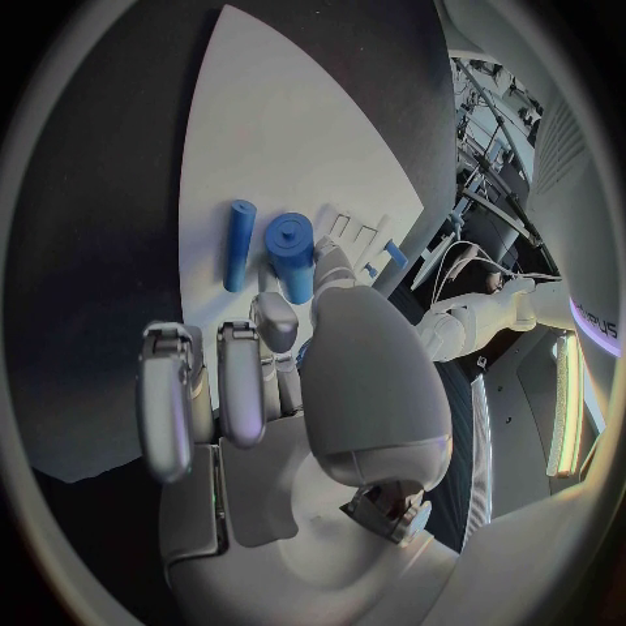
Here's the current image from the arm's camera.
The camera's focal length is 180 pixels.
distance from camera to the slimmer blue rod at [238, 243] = 9 cm.
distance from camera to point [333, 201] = 14 cm.
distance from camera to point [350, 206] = 16 cm.
